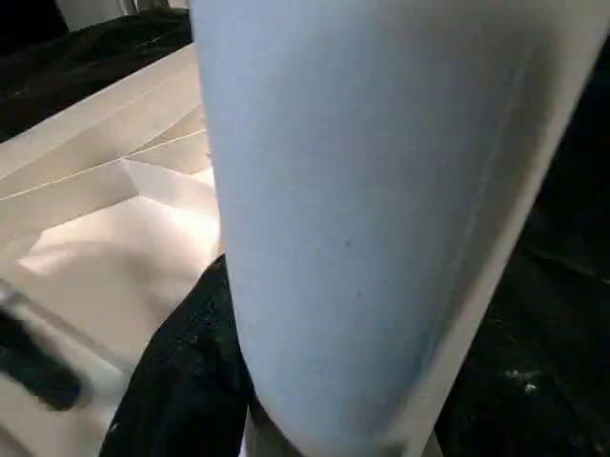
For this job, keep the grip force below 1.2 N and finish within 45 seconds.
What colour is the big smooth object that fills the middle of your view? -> It is white, with a slightly bluish tint.
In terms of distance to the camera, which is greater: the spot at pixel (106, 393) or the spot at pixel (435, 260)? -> The spot at pixel (106, 393)
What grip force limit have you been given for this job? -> Below 1.2 N
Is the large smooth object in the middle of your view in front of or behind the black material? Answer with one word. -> Front
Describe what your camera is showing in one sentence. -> A large, smooth white object fills the middle of the view, with dark, crinkled black material around it and a white structure with raised edges on the left.
